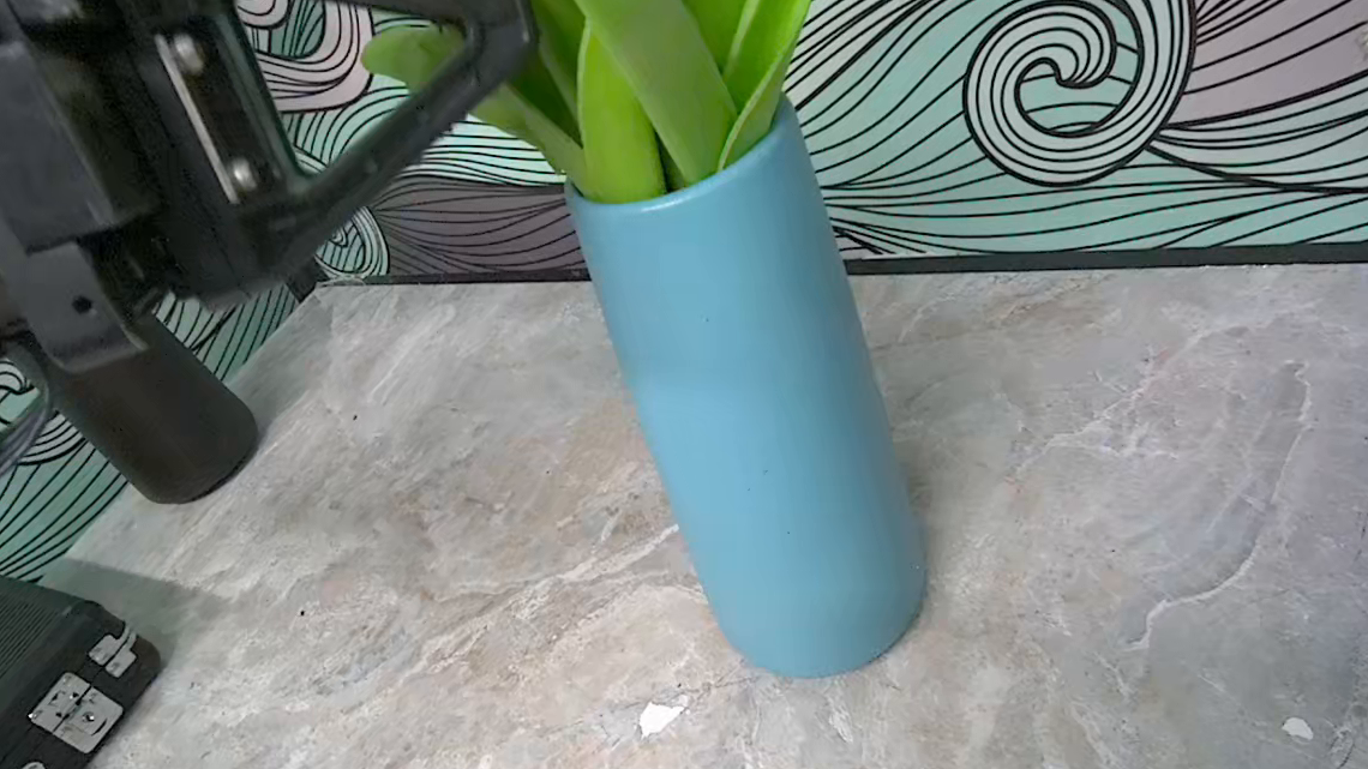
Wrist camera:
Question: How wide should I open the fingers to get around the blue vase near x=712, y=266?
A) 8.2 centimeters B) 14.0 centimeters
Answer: A)

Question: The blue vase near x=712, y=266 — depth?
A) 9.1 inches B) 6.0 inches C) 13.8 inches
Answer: A)

